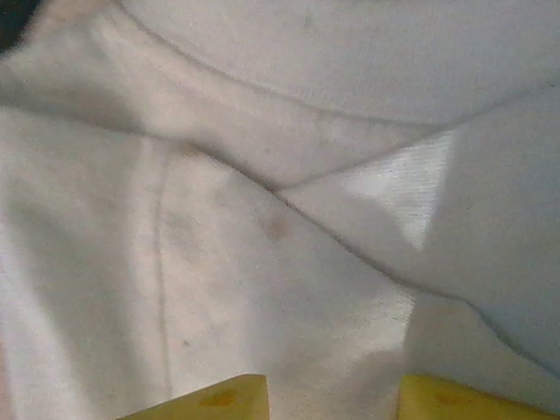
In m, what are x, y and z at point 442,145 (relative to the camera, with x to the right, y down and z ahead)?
(0.029, -0.011, 0.084)

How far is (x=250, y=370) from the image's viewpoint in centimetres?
12.5

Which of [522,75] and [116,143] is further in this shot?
[116,143]

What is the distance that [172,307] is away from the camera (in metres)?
0.14

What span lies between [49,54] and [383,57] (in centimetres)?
12.9

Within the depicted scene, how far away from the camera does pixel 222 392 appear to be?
0.272 ft

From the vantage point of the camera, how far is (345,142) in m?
0.10

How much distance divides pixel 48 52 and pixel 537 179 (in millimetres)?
161

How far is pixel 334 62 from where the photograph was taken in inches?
3.81

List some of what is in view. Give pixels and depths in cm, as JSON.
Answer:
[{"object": "collar", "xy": [336, 65], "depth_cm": 9.7}]

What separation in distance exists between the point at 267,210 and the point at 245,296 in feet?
0.08

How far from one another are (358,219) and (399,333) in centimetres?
2.4

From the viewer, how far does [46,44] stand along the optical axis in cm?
17.2

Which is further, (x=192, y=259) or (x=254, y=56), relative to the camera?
(x=192, y=259)

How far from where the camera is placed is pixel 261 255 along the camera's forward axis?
0.12 metres

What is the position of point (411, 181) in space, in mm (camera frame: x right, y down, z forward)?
(25, -5, 89)

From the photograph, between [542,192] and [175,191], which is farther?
[175,191]

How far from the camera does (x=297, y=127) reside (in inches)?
4.15
